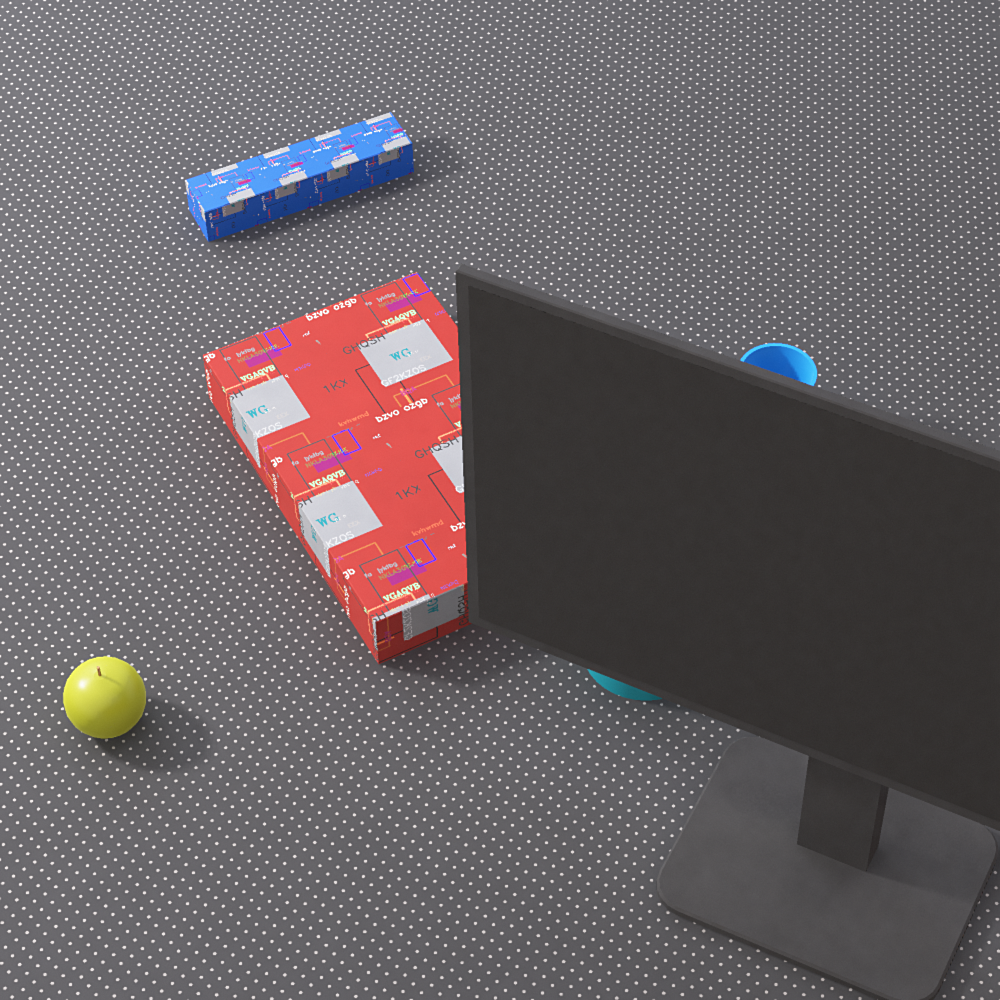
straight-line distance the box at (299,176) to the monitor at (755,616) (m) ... 0.81
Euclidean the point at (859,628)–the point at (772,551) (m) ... 0.08
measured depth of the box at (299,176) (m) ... 2.36
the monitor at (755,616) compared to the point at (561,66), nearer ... monitor at (755,616)
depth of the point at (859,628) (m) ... 1.69
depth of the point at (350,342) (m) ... 2.20
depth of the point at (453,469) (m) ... 2.11
